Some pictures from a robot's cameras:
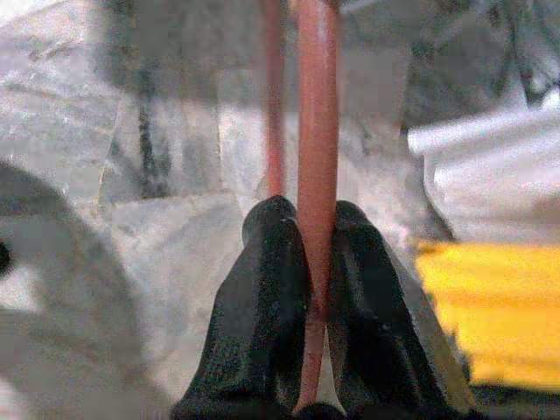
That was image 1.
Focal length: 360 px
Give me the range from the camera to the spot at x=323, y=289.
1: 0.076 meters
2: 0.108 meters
1
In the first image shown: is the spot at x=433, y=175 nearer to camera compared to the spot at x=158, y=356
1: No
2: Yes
1
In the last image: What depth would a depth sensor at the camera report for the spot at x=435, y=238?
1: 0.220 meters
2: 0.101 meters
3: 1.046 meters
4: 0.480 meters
3
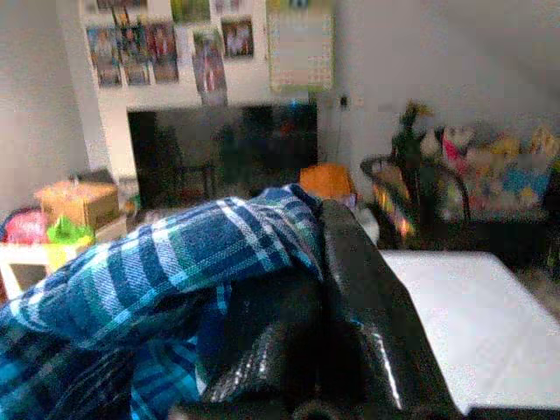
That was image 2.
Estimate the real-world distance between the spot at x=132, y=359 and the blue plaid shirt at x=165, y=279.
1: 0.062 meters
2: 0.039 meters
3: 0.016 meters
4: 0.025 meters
2
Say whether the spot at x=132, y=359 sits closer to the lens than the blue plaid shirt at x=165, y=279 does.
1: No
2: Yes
1
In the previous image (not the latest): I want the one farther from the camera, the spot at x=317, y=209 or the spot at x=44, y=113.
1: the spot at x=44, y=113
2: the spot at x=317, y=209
1
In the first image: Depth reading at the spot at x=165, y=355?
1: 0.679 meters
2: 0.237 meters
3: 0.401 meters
1
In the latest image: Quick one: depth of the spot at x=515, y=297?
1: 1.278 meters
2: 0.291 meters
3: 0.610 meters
3
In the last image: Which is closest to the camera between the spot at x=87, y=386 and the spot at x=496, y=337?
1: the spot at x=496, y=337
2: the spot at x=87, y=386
2
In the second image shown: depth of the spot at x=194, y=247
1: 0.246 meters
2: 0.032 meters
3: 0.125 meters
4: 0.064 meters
4
